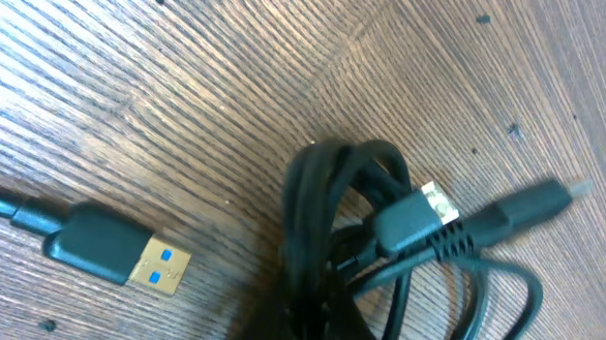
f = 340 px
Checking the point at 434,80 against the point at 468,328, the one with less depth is the point at 434,80.
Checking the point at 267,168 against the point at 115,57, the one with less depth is the point at 115,57.
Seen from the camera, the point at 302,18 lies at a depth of 9.8 centimetres.
